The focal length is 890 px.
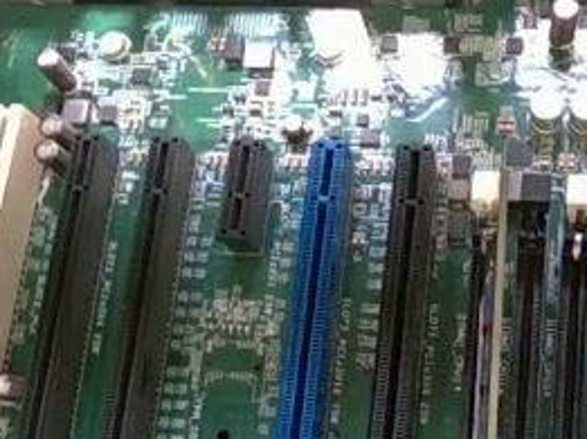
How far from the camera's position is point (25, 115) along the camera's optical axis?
0.23m

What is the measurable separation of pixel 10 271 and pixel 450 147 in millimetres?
112

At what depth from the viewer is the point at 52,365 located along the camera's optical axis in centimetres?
21.3

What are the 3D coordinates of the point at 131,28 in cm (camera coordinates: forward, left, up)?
(25.0, 4.2, 5.0)

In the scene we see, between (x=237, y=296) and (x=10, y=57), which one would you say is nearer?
(x=237, y=296)

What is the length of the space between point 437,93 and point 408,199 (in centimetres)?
3.2

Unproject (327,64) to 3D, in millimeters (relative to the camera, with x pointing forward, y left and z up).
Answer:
(233, -9, 39)

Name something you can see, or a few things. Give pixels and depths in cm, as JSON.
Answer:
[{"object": "motherboard", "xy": [217, 341], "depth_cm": 21.3}, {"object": "ram", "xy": [480, 363], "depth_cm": 19.0}]

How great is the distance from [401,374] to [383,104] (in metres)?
0.07

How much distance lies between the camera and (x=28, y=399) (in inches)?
8.25

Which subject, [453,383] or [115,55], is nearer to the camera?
[453,383]

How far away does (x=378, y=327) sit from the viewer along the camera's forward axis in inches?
7.92

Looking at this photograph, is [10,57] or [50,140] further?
[10,57]

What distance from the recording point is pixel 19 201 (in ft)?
0.75

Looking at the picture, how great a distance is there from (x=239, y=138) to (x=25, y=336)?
7.1 cm

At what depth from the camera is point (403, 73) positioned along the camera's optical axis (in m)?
0.23

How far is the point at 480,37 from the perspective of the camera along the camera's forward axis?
226mm

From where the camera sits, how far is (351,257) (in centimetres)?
21.2
